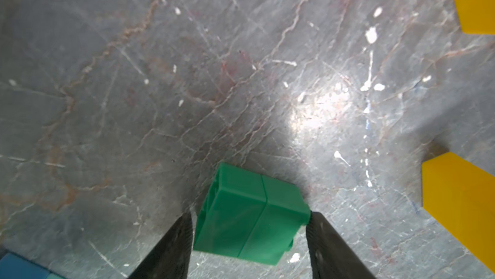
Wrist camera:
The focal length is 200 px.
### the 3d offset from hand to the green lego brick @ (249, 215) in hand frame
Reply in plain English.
In gripper coordinates, the offset from the fingertips to the green lego brick @ (249, 215) is 0.0cm left, 2.2cm up and 1.1cm back.

